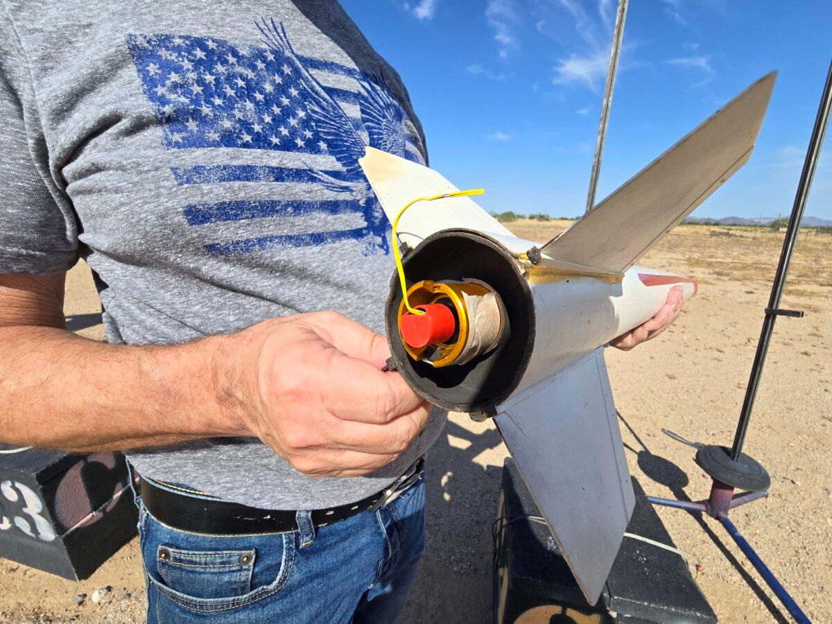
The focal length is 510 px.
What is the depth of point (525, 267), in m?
0.303
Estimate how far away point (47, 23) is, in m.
0.336
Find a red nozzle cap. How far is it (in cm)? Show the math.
Pixel: (428, 325)
Endpoints: (402, 333), (454, 319)
Apparent span = sqrt((454 - 402)^2 + (333 - 319)^2) = 54 px
Real span: about 3.0 cm
Depth = focal length * real span / apparent span = 510 * 3.0 / 54 = 28.3 cm
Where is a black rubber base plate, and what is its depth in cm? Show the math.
Pixel: (733, 469)
Endpoints: (696, 453), (770, 484)
Apparent span = sqrt((770 - 696)^2 + (484 - 453)^2) = 80 px
Real span: about 15.1 cm
Depth = focal length * real span / apparent span = 510 * 15.1 / 80 = 96.3 cm
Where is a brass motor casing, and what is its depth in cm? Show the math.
Pixel: (459, 308)
Endpoints: (431, 363), (451, 282)
Apparent span = sqrt((451 - 431)^2 + (363 - 282)^2) = 83 px
Real span: about 5.0 cm
Depth = focal length * real span / apparent span = 510 * 5.0 / 83 = 30.7 cm
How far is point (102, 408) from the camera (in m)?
0.352
